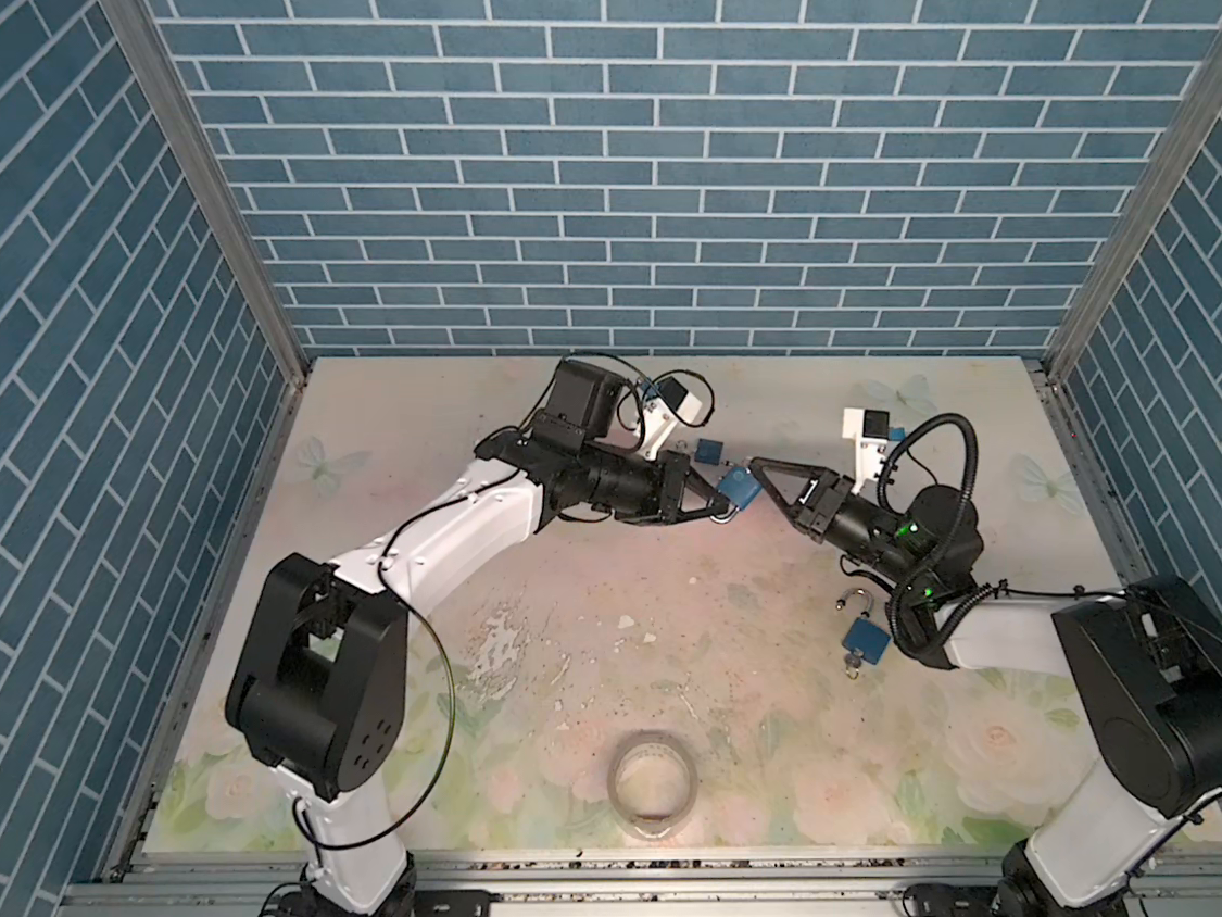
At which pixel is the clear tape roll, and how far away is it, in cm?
(653, 776), 84.8 cm
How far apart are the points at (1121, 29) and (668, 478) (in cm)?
71.6
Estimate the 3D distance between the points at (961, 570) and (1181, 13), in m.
0.677
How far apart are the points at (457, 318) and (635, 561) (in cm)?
47.0
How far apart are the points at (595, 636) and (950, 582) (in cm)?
42.1
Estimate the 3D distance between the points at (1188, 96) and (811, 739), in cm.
86.6
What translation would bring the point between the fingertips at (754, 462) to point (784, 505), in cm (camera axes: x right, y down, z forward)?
2.6, 4.3, -3.4
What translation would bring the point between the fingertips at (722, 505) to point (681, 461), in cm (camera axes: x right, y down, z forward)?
-4.6, -4.8, -6.6
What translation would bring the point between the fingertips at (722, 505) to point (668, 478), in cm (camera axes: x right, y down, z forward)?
-5.9, -3.3, -8.1
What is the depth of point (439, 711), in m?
0.895
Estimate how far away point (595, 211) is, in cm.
106.4
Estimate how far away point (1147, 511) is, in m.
1.070
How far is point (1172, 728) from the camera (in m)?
0.479
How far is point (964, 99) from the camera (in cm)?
95.0
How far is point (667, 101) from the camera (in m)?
0.947
